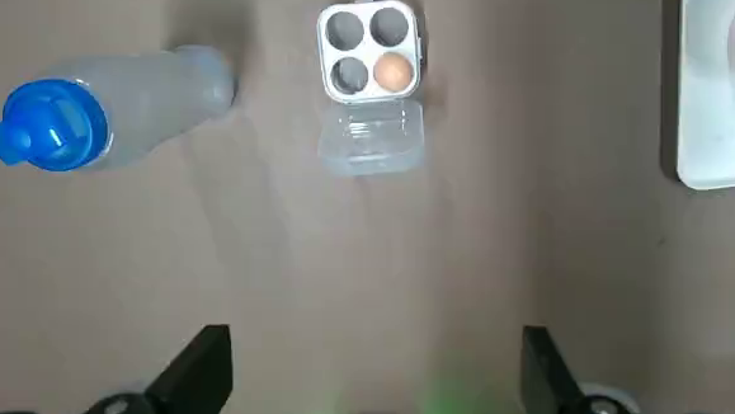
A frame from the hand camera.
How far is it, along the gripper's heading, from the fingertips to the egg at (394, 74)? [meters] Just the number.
0.372
